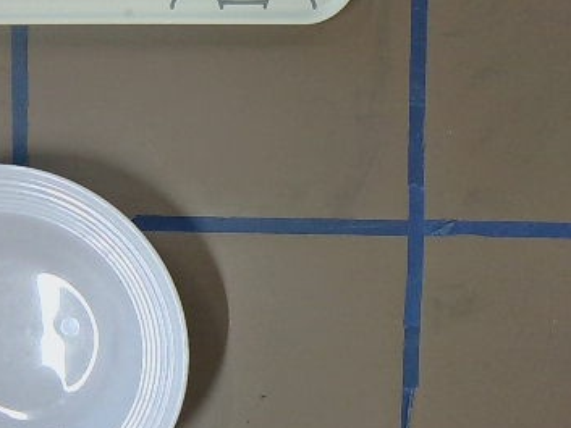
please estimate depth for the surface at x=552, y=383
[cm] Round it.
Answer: 46
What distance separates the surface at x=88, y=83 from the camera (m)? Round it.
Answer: 0.48
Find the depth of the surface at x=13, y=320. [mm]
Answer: 494
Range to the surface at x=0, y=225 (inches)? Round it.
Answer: 19
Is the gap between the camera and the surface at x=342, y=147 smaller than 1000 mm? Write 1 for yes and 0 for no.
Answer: 1
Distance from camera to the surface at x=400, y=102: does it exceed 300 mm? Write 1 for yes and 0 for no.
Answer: 1
